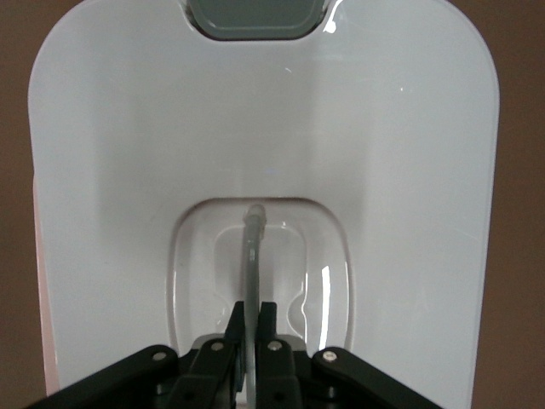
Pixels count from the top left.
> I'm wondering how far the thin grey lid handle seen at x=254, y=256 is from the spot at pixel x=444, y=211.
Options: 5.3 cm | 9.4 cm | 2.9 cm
9.4 cm
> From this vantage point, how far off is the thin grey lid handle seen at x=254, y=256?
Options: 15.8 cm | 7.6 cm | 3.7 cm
15.8 cm
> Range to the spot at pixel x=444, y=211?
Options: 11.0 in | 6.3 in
6.3 in
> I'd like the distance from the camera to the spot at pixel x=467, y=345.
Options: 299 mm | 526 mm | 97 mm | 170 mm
170 mm
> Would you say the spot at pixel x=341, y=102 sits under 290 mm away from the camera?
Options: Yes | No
Yes
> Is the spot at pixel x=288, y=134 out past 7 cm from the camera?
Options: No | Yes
Yes
